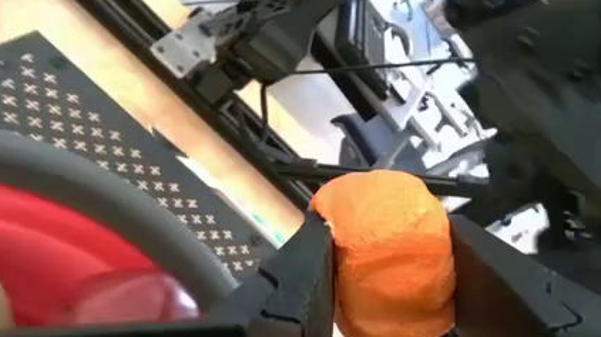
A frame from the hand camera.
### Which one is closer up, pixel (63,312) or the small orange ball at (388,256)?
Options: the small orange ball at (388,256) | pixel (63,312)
the small orange ball at (388,256)

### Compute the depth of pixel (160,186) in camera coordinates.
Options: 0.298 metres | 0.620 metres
0.298 metres

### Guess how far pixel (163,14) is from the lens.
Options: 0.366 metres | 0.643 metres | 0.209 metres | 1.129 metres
0.643 metres

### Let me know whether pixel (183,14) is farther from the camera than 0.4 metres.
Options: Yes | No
Yes

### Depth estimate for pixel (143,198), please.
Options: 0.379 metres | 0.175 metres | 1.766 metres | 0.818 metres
0.175 metres

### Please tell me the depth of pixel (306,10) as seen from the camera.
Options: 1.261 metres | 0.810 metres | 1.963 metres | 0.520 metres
0.520 metres

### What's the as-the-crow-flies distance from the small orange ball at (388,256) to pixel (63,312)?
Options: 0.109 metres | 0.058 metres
0.109 metres

